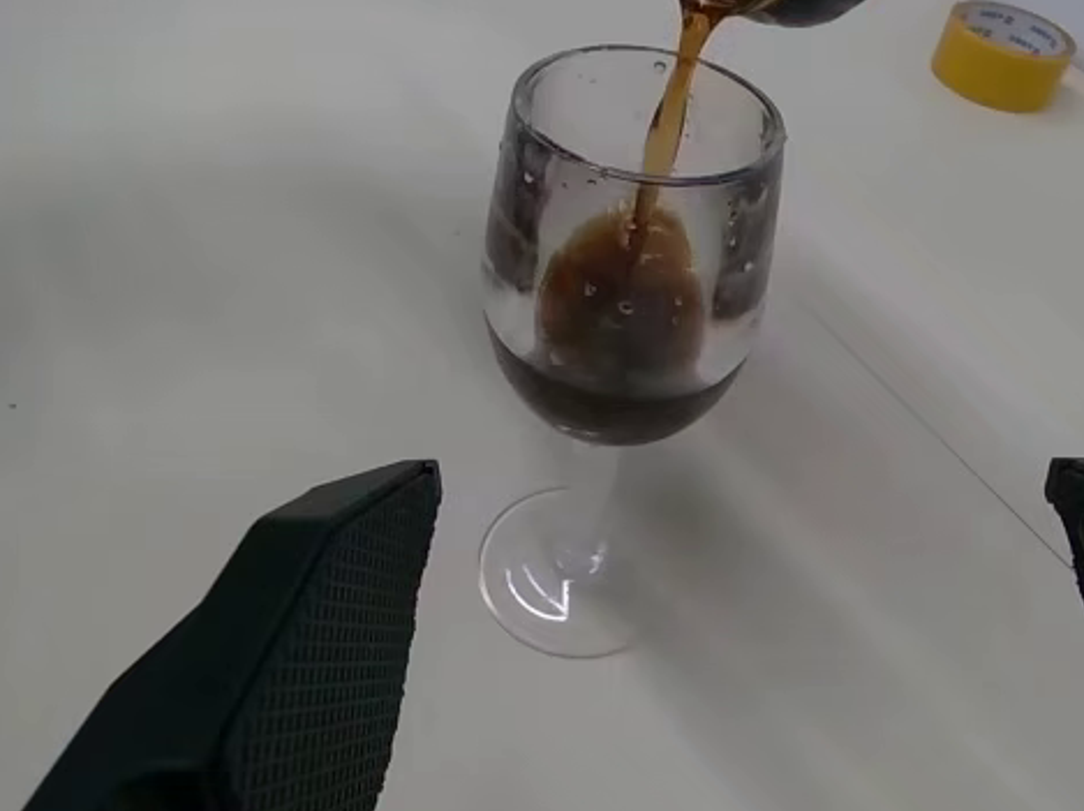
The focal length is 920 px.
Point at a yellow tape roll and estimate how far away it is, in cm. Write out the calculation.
Pixel: (1011, 54)
Edges: (941, 32), (1062, 83)
Size in pixels = √((1062 − 941)² + (83 − 32)²) = 131 px
Physical size ≈ 8.7 cm
Distance from the camera = focal length × physical size ÷ size in pixels = 920 × 8.7 ÷ 131 = 61.1 cm
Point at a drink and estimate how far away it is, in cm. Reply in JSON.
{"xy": [669, 109], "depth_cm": 20.7}
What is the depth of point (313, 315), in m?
0.38
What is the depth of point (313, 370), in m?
0.36
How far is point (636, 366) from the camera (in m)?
0.20
